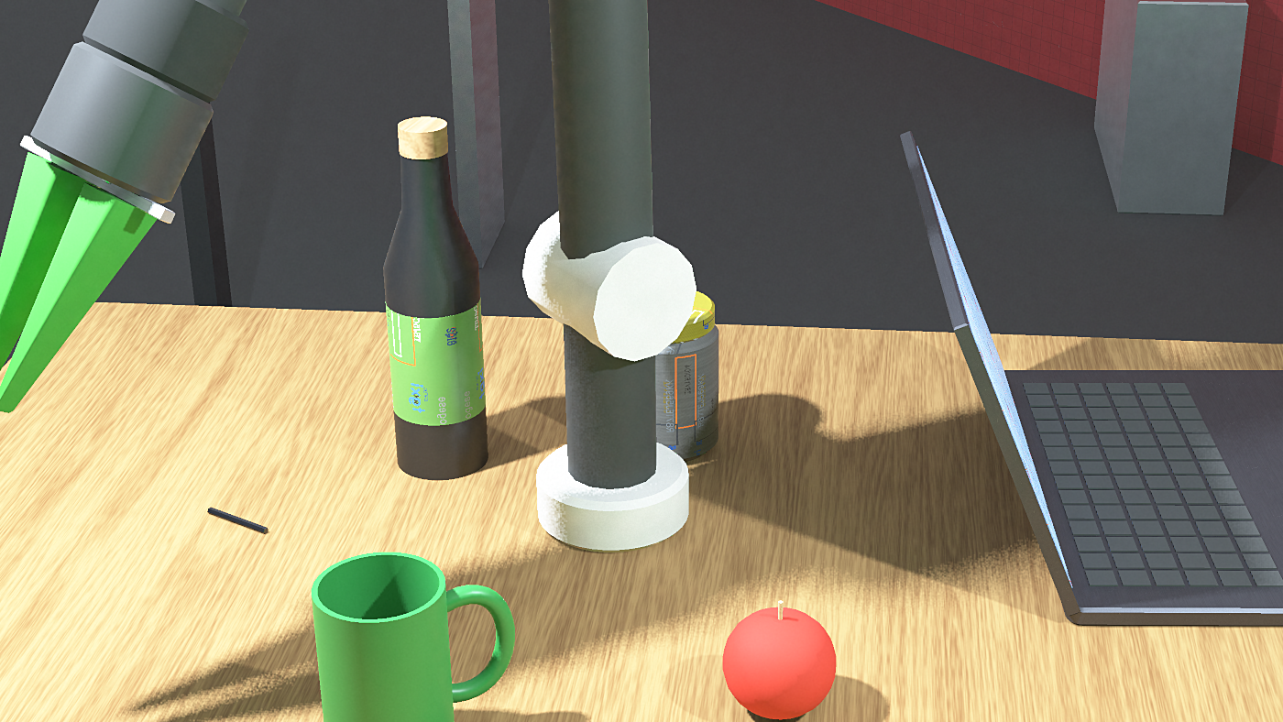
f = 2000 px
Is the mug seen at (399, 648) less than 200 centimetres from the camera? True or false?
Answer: True
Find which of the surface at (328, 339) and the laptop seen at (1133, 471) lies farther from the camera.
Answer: The surface at (328, 339)
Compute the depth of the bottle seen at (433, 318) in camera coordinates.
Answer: About 124 centimetres
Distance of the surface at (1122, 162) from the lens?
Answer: About 400 centimetres
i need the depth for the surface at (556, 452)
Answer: About 125 centimetres
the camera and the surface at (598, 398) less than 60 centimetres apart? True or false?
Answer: False
